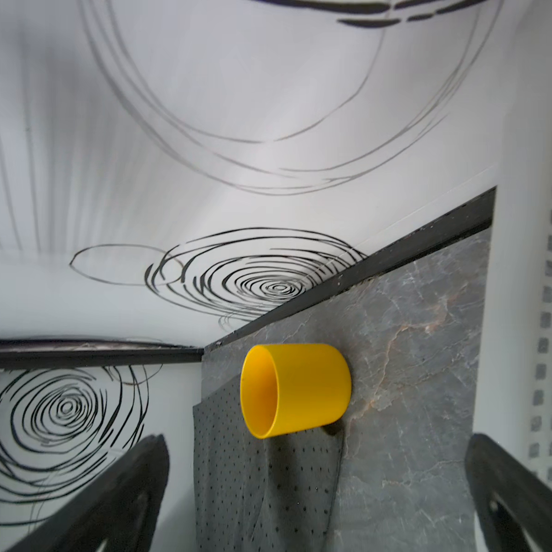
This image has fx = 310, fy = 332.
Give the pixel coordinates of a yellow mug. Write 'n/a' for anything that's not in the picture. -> 294,387
